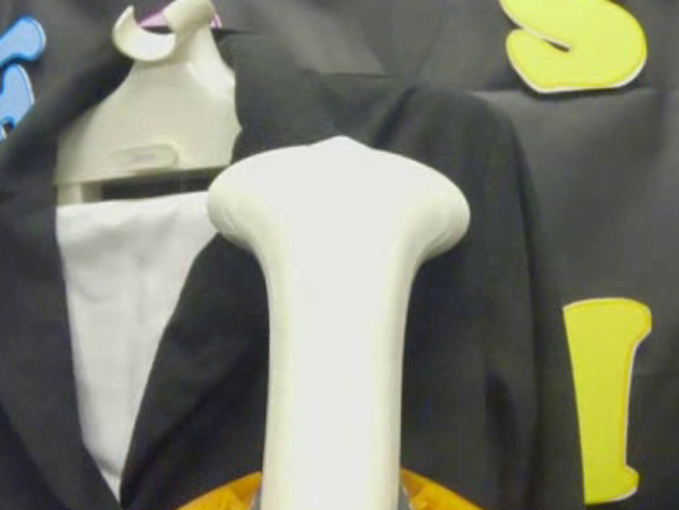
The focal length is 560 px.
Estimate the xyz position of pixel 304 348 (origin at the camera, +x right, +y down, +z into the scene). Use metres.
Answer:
(-0.008, 0.026, 0.131)

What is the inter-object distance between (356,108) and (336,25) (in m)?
0.530

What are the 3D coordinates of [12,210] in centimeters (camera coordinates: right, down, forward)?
(-20.4, -3.2, 30.5)

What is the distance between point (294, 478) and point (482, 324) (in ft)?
0.558

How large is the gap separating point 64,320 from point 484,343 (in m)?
0.231

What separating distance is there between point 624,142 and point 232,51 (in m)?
0.511

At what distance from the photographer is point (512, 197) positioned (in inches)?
10.95

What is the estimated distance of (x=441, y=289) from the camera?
26.2cm

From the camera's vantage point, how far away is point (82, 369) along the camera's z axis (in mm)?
287

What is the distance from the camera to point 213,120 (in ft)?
1.007

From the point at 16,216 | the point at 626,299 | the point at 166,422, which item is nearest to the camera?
the point at 166,422

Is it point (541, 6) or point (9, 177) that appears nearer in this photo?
point (9, 177)

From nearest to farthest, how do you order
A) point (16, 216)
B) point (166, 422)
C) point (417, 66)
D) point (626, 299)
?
point (166, 422) → point (16, 216) → point (626, 299) → point (417, 66)

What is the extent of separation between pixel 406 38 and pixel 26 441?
681 millimetres

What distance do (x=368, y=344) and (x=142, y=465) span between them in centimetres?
19.8

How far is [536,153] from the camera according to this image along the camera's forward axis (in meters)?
0.631

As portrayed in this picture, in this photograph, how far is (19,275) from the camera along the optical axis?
0.962 feet

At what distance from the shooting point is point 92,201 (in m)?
0.319

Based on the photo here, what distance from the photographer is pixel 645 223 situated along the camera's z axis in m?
0.601

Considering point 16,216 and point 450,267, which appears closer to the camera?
point 450,267

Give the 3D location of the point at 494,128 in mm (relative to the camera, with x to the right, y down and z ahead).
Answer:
(83, -77, 284)

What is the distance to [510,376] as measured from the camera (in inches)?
10.10
